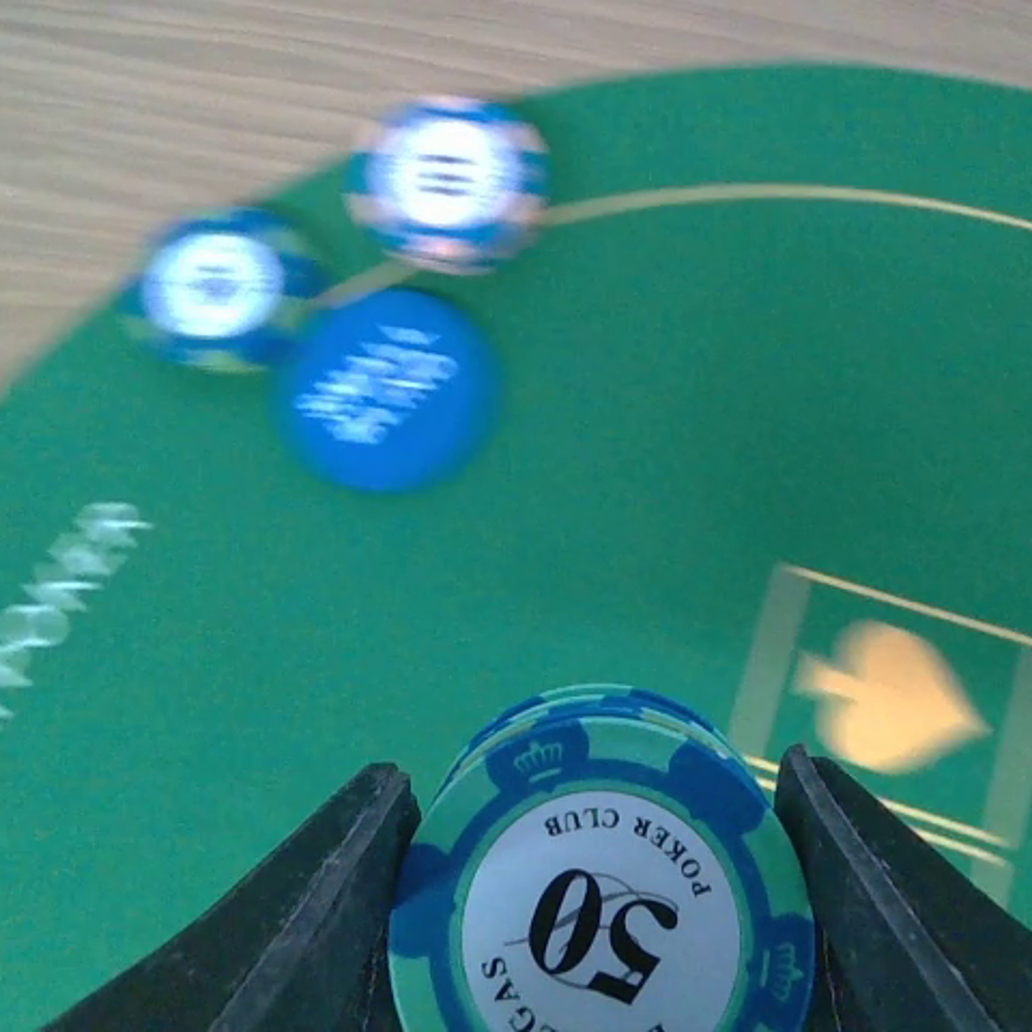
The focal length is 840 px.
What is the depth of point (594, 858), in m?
0.081
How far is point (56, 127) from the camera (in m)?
0.221
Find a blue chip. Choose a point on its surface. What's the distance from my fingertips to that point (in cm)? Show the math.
Where the fingertips would meet: at (598, 808), depth ≈ 9.6 cm
Blue chip: at (392, 388), depth ≈ 19.3 cm
Forward = object depth - fingertip depth = 19.3 - 9.6 = 9.7 cm
Right of the fingertips ≈ -4.7 cm
Down from the fingertips ≈ -6.3 cm
Distance = √(forward² + right² + down²) = √(9.7² + (-4.7)² + (-6.3)²) = 12.5 cm
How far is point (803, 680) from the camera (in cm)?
17.9
